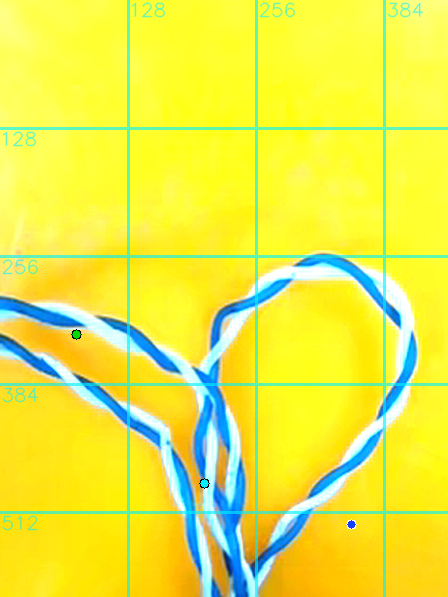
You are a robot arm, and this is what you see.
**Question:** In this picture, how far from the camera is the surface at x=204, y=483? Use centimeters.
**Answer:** 9.2

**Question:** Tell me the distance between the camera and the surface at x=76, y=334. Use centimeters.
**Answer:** 9.0

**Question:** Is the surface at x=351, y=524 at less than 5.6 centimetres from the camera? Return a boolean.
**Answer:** false

